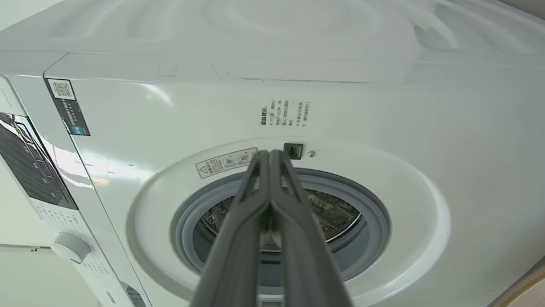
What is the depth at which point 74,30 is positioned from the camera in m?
0.334

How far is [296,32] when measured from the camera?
37.7cm

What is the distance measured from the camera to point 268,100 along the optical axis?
0.914 feet

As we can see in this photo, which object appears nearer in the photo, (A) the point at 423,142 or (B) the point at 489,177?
(A) the point at 423,142

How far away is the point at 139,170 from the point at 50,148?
0.328 feet

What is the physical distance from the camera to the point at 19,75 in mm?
260

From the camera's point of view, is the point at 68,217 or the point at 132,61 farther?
the point at 68,217

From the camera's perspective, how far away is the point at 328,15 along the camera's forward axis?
45.6 centimetres

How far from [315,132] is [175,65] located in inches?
6.14

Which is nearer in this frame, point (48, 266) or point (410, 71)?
point (410, 71)

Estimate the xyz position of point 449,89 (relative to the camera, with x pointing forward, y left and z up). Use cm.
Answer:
(27.9, -16.9, 6.2)

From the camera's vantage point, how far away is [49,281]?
4.341ft

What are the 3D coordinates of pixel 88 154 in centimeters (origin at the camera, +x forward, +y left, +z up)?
(32.3, 20.8, -0.1)

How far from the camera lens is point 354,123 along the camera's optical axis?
11.77 inches

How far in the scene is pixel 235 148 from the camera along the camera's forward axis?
0.340m

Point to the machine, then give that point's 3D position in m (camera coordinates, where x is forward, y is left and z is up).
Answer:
(421, 109), at (0.290, -0.148, 0.044)

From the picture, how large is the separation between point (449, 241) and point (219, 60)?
1.367ft

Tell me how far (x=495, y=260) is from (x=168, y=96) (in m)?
0.571
